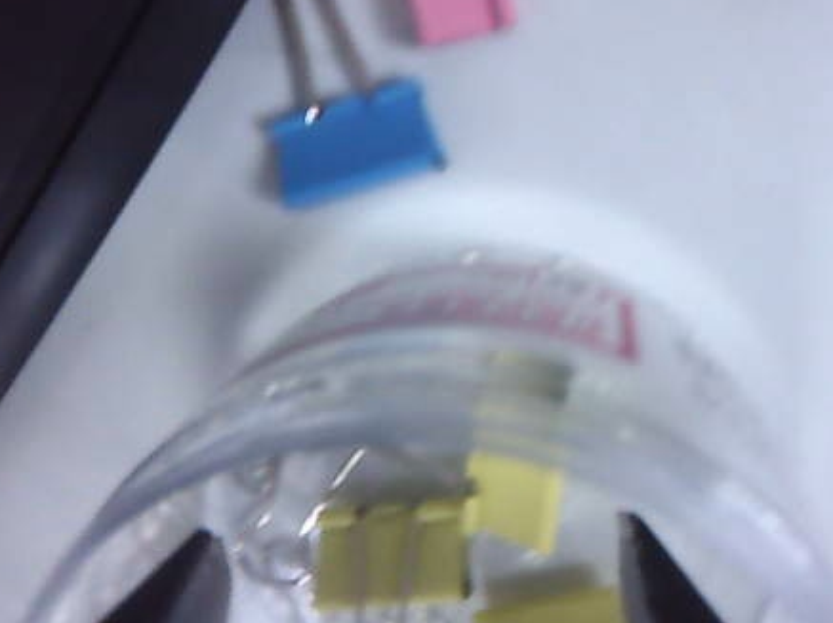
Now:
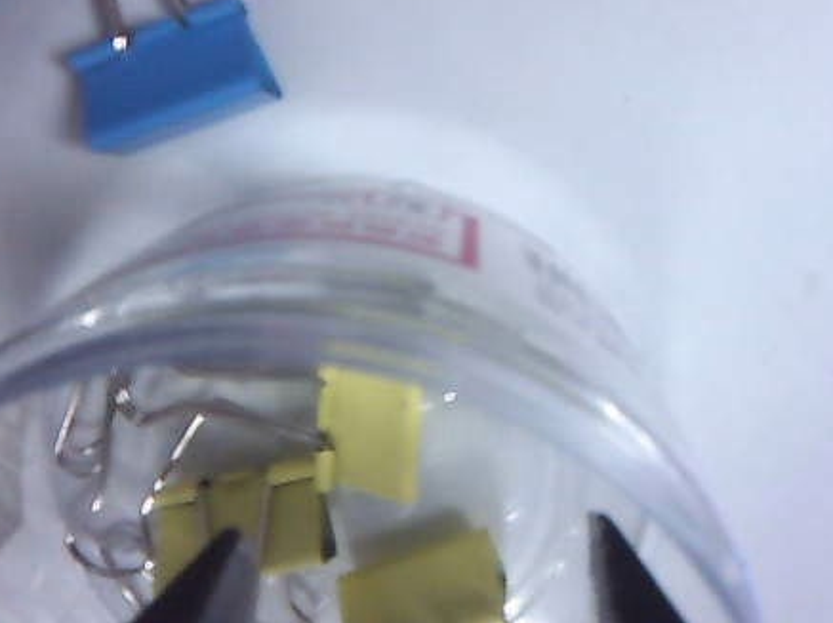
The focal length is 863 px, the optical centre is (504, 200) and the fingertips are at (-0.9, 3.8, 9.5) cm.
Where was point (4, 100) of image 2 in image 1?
[212, 157]
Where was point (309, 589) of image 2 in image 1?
[445, 621]
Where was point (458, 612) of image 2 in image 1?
out of view
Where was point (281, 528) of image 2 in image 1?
[425, 563]
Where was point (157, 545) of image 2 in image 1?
[314, 562]
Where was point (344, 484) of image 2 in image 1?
[485, 530]
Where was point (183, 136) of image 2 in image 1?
[362, 198]
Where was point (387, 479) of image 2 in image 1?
[526, 529]
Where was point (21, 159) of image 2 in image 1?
[221, 211]
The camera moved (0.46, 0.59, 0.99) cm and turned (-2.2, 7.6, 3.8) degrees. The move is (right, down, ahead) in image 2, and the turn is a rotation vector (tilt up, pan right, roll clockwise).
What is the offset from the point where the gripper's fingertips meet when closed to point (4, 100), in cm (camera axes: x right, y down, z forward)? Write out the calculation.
In image 1: (212, 157)
Lens distortion: small
With the camera's turn undone = (212, 157) rotated by (2.2, -7.6, -3.8) degrees = (73, 145)
Disparity in x = 73 - 4 = 69 px
Pixels from centre = 73 - 504 = -431 px
Depth = (focal length * move right - pixels from centre * move ahead) / disparity = (863 * 0.46 - (-431) * 0.99) / 69 = (396.98 - (-426.69)) / 69 = 823.67 / 69 = 11.9 cm
Right of the camera = (x - centre x) * depth / focal length = (4 - 504) * 11.9 / 863 = -6.9 cm
Down from the camera = (y - centre y) * depth / focal length = (100 - 200) * 11.9 / 863 = -1.4 cm
Offset = (right, down, depth) - fingertips = (-6.9, -1.4, 11.9) - (-0.9, 3.8, 9.5) = (-6.0, -5.2, 2.4) cm
Between the fingers? no
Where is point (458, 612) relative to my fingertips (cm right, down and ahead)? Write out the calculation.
In image 1: out of view, so can't triangulate
Depth by eye ≈ 13.3 cm
Right of the camera = (x - centre x) * depth / focal length = (458 - 504) * 13.3 / 863 = -0.7 cm
Down from the camera = (y - centre y) * depth / focal length = (612 - 200) * 13.3 / 863 = 6.3 cm
Offset = (right, down, depth) - fingertips = (-0.7, 6.3, 13.3) - (-0.9, 3.8, 9.5) = (0.2, 2.5, 3.8) cm
Between the fingers? no
